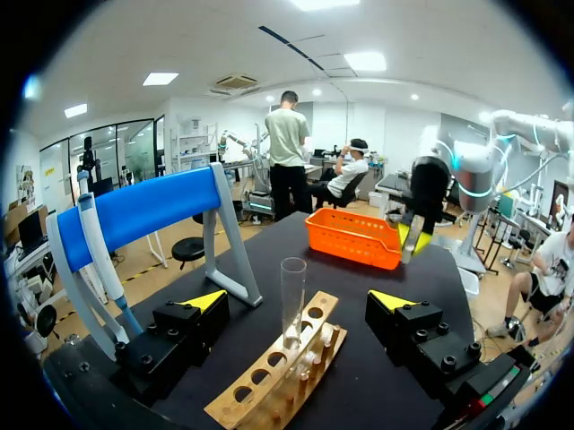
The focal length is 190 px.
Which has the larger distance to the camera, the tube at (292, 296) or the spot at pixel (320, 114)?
spot at pixel (320, 114)
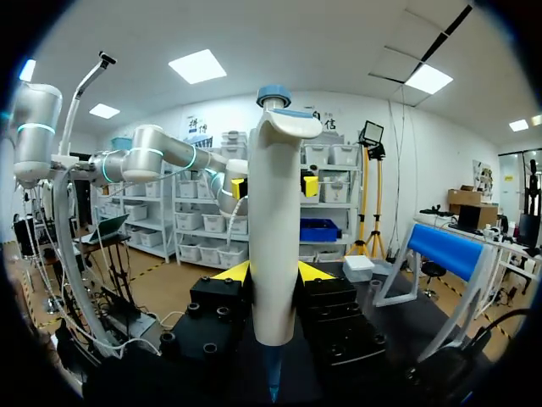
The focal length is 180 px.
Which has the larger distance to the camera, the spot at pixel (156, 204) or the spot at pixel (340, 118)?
spot at pixel (156, 204)
